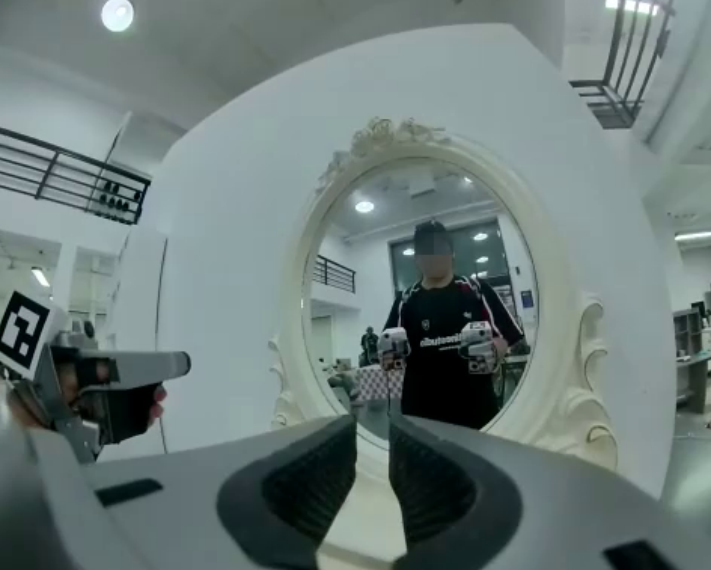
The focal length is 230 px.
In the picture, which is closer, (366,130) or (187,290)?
(366,130)

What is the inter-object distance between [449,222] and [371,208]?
17.1 cm

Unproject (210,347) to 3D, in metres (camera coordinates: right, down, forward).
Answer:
(-0.526, 0.214, 0.729)

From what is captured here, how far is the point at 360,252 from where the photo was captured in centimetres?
48.6

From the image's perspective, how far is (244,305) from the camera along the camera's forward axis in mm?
635

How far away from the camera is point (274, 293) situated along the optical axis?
1.834 ft

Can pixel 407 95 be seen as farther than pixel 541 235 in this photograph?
Yes

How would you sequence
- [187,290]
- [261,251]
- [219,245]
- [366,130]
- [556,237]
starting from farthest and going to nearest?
[187,290]
[219,245]
[261,251]
[366,130]
[556,237]

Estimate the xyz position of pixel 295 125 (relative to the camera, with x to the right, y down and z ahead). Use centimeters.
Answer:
(-20.0, -52.3, 67.0)

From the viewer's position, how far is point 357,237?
49.4 centimetres

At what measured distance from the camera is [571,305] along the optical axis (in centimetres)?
22.6

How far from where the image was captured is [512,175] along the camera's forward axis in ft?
0.969

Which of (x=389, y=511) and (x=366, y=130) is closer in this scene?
(x=389, y=511)

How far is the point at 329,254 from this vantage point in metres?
0.522

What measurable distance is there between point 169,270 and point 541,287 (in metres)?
1.631

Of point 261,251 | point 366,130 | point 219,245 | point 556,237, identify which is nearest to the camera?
point 556,237

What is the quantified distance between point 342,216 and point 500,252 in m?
0.339

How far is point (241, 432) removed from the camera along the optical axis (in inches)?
22.67

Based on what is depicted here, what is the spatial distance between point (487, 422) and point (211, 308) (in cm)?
88.0

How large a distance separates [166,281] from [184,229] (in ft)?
1.082

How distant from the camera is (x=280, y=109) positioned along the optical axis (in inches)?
30.57

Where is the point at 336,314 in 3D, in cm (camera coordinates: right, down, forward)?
(-4.1, 6.3, 48.4)

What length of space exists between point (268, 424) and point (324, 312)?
0.345 meters
